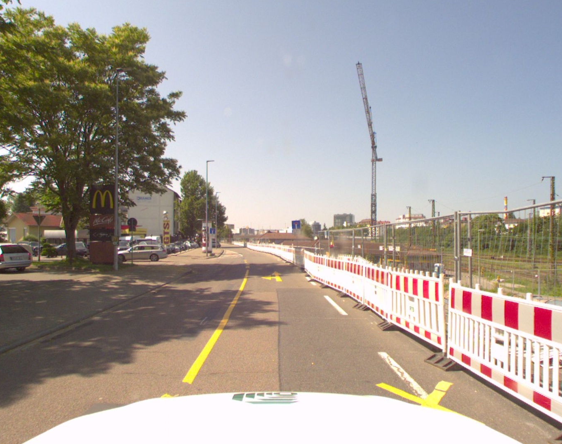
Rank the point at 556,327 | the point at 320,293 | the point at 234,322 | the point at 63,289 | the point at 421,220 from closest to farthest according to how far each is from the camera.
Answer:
1. the point at 556,327
2. the point at 421,220
3. the point at 234,322
4. the point at 320,293
5. the point at 63,289

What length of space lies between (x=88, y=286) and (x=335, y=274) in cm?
851

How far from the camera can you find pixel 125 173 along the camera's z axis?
79.5ft

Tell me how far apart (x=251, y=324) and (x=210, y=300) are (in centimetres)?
383

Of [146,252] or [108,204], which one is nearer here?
[108,204]

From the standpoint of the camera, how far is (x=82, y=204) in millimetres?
24398

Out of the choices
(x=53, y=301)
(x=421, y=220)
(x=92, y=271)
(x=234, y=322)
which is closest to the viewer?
(x=421, y=220)

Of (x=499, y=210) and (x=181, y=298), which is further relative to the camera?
(x=181, y=298)

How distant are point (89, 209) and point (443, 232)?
764 inches

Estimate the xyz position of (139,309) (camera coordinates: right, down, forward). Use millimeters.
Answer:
(-3445, 2101, 9421)

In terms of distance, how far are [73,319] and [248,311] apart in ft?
12.1

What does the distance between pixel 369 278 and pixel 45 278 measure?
43.4 ft

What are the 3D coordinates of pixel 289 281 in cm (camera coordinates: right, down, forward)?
(28, 236, 1596)

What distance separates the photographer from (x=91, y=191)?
23707 mm

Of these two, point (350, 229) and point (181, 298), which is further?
point (350, 229)

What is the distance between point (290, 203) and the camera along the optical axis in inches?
1103

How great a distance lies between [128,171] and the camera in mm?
24385

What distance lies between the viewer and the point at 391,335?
6680 mm

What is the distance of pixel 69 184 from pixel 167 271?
794cm

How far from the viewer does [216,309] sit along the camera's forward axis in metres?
9.17

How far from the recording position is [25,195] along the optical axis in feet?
64.0

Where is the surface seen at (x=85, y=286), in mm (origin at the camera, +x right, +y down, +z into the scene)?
(-6839, 2218, 13439)

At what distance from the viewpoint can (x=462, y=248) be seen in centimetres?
612
